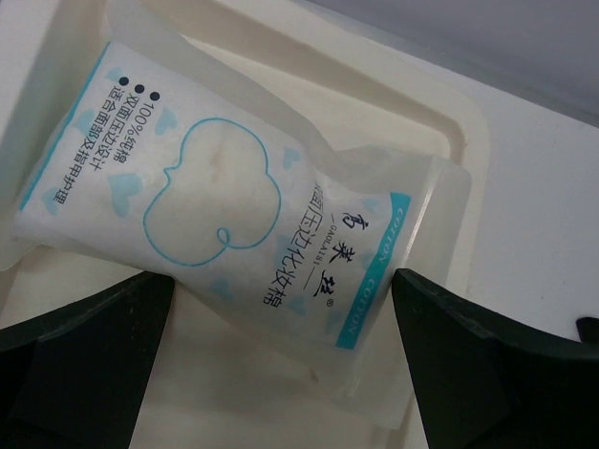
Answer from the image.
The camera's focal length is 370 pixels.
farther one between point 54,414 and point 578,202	point 578,202
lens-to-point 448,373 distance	9.5 cm
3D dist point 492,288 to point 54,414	47.1 cm
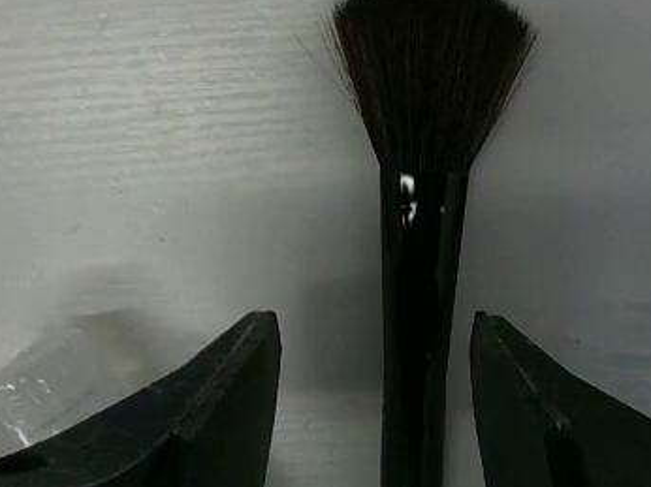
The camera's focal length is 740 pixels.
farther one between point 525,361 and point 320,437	point 320,437
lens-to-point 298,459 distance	17.9 cm
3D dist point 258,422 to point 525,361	4.9 cm
